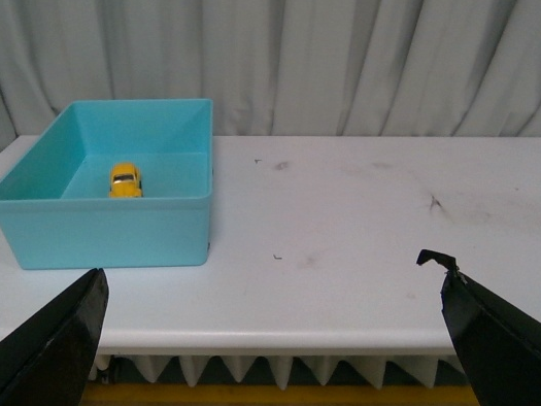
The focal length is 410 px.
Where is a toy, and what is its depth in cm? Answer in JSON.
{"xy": [125, 174], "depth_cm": 58.4}
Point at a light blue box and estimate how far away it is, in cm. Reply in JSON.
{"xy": [61, 190], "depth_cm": 61.3}
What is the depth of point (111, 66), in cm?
69.2
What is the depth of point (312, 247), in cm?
51.2
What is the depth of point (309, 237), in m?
0.53
